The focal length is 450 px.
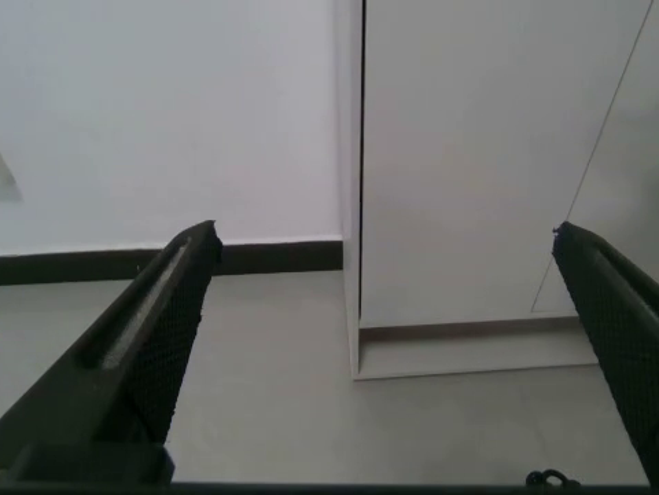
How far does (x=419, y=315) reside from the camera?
515 mm

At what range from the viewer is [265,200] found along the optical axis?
66.3 cm

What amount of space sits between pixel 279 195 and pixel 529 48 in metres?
0.41

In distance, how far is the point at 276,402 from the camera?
0.58 metres

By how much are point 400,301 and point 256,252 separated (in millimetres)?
294

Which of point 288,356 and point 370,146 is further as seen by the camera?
point 288,356

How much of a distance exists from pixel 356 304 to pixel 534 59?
29.0cm

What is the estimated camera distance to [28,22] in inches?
20.28

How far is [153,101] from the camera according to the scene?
57.2 cm

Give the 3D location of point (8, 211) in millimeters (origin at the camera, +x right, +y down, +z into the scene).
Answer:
(-454, -51, 657)

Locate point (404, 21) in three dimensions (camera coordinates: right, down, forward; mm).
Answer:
(52, -157, 311)

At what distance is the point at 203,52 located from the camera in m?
0.54

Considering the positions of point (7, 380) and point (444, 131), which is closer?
point (444, 131)

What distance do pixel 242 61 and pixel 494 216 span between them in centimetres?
34.8

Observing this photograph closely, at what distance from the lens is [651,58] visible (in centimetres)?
33.5

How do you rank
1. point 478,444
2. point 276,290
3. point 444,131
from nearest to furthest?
point 444,131 → point 478,444 → point 276,290

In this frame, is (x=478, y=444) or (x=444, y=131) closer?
(x=444, y=131)

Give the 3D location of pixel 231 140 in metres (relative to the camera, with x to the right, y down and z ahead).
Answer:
(-0.130, -0.141, 0.606)

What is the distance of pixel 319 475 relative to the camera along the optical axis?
0.52 metres

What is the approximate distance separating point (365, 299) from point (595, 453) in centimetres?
34.5

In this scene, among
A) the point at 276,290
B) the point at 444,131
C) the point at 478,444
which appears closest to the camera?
the point at 444,131

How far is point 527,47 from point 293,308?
1.570 ft

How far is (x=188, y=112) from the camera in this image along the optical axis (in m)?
0.58
